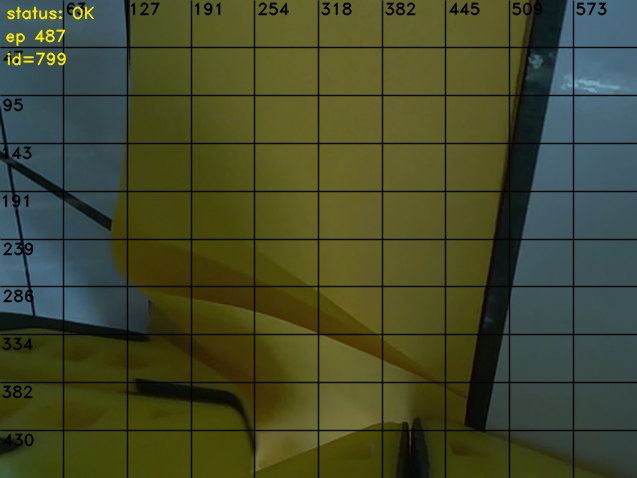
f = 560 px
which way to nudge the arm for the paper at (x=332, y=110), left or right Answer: left
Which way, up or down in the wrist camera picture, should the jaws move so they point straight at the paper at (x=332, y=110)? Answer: up
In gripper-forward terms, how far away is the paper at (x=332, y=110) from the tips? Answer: 21 millimeters
